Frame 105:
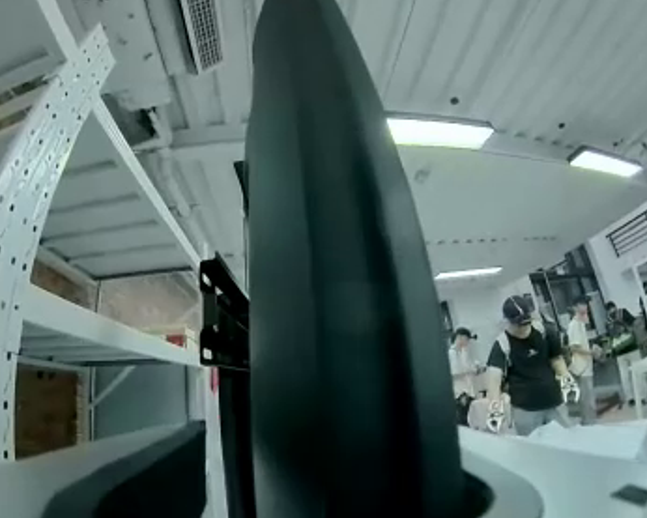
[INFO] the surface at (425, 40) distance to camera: 1.33 m
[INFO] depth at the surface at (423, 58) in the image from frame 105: 1.43 m
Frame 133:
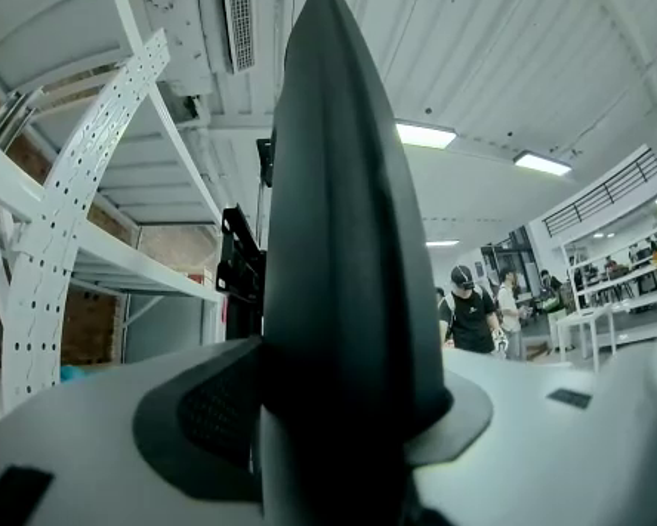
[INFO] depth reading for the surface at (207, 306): 1.15 m
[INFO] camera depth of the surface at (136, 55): 0.25 m
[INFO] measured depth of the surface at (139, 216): 1.02 m
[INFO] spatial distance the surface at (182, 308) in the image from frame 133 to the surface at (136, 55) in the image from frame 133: 1.19 m
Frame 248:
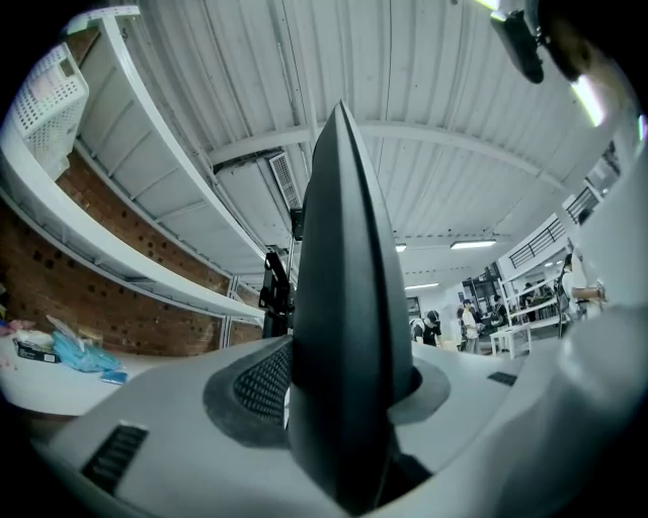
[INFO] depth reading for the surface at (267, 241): 2.13 m
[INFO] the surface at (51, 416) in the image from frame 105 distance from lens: 0.74 m
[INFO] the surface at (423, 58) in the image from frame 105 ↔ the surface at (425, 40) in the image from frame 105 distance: 0.12 m
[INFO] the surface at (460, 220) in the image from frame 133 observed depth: 3.97 m
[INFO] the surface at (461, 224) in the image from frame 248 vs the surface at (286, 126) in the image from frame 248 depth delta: 1.10 m
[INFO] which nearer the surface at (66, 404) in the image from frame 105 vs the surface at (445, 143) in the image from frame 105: The surface at (66, 404) in the image from frame 105
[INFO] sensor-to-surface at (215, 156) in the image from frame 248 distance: 1.10 m
